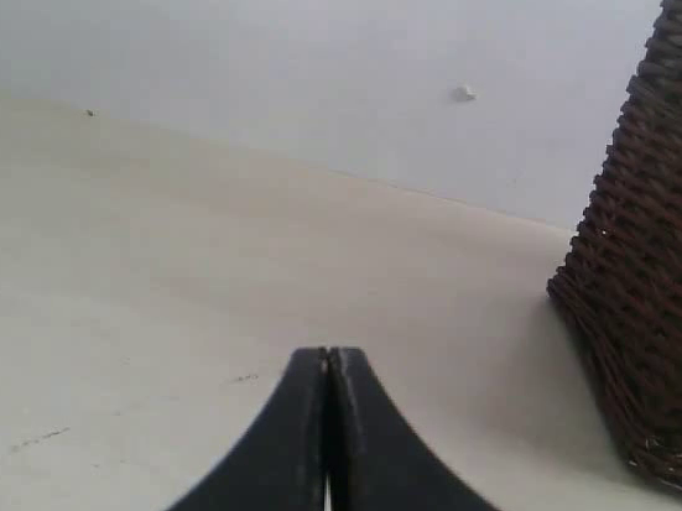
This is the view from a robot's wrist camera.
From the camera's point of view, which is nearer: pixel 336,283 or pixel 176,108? pixel 336,283
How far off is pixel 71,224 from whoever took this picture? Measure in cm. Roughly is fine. 48 centimeters
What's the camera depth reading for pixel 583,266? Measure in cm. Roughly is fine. 51 centimeters
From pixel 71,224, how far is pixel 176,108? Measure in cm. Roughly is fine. 23 centimeters
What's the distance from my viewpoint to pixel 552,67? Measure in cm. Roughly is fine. 62 centimeters
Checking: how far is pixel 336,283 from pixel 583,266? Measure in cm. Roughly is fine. 20 centimeters
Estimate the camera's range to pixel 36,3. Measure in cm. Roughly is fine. 61 centimeters
